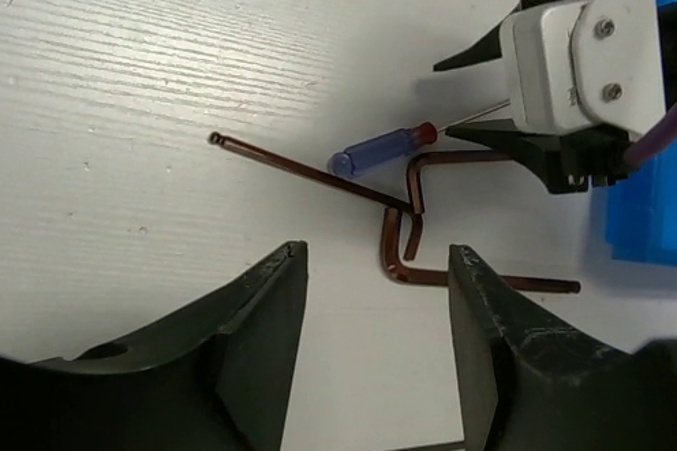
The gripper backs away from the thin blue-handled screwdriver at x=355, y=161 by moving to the right.
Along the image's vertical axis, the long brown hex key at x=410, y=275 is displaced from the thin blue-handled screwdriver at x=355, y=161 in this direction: down.
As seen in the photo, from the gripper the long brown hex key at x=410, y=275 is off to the right.
